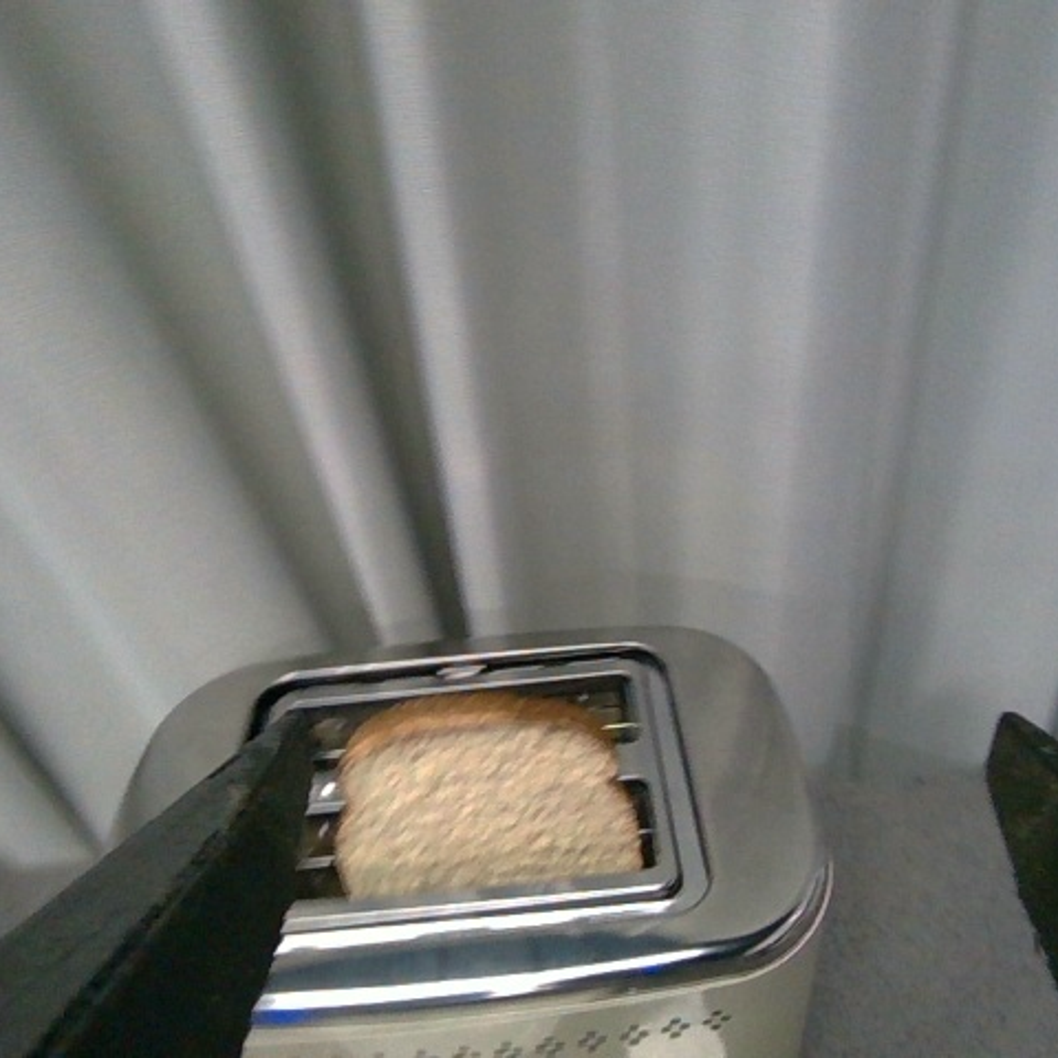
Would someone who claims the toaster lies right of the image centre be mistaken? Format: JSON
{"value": "no"}

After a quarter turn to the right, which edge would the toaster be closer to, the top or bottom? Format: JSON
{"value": "bottom"}

